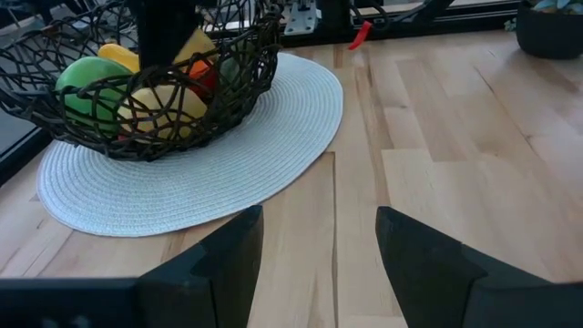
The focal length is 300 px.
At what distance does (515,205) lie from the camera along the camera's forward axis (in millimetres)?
223

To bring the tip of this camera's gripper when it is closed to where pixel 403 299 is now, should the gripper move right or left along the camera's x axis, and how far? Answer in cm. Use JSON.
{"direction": "right", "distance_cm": 2.2}

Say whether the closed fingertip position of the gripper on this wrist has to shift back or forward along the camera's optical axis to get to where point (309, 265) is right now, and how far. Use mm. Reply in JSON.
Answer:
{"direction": "forward", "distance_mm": 99}

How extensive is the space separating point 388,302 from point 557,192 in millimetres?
165

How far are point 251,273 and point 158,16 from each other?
22.4 centimetres

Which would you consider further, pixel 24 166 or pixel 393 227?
pixel 24 166

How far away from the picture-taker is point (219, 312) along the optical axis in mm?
62

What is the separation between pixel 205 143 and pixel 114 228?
0.383 ft

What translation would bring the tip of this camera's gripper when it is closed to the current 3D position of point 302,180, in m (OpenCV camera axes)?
(-0.002, -0.006, 0.158)

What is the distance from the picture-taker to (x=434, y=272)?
0.070m

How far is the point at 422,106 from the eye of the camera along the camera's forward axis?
0.330 metres

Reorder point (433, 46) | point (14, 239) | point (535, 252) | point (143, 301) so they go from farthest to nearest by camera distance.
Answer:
point (433, 46) → point (14, 239) → point (535, 252) → point (143, 301)

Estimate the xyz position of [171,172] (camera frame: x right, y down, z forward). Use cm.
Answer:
(-12.2, 0.6, 29.3)

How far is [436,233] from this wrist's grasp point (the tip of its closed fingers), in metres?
0.041

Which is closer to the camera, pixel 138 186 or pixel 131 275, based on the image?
pixel 131 275

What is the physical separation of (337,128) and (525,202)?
17.3cm

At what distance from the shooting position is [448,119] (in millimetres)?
306

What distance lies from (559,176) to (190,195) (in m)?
0.311

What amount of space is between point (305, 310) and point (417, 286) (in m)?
0.128

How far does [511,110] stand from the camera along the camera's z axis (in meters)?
0.305

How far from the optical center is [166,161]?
0.306 m

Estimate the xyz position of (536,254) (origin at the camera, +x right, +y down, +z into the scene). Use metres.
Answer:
(0.162, 0.059, 0.195)

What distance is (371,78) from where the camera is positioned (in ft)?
1.277

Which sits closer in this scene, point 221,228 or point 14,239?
point 221,228

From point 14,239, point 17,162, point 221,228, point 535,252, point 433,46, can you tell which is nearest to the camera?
point 221,228

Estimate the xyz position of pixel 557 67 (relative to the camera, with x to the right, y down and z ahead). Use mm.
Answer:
(317, -119, 352)

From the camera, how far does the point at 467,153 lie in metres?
0.268
